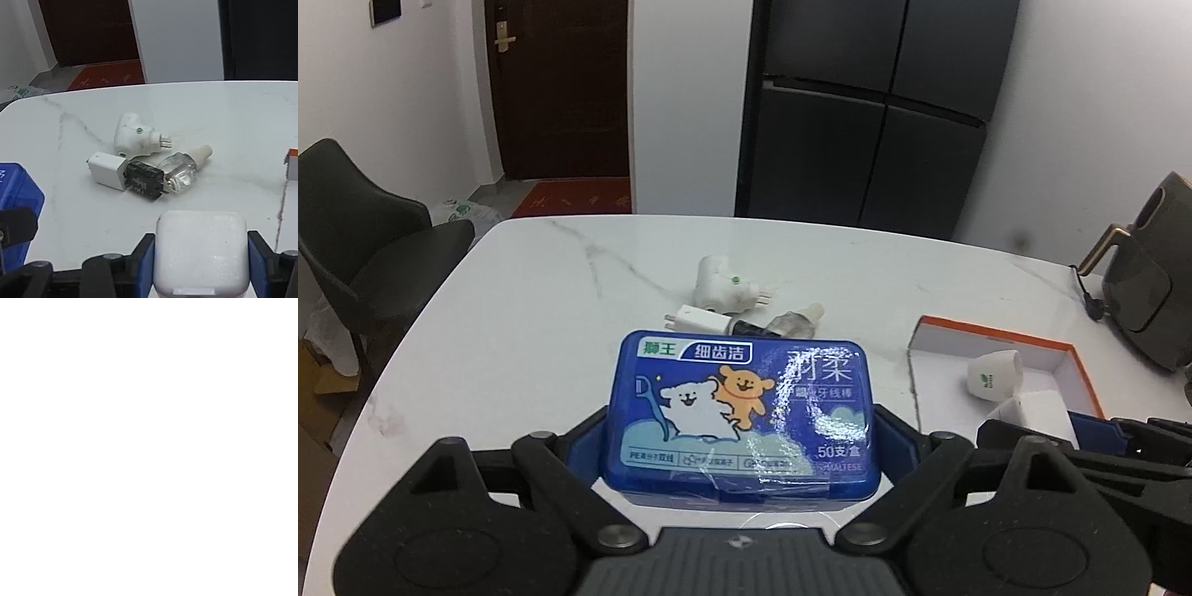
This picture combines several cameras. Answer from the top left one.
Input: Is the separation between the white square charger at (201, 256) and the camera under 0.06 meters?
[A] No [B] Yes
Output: A
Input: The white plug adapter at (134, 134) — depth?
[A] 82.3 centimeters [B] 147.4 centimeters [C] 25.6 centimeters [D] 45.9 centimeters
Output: D
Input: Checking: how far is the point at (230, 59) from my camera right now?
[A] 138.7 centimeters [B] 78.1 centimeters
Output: A
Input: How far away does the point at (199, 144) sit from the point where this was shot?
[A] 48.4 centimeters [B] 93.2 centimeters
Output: A
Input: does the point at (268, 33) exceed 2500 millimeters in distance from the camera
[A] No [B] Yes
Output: A
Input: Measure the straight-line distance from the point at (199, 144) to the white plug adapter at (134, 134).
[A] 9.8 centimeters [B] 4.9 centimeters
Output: A
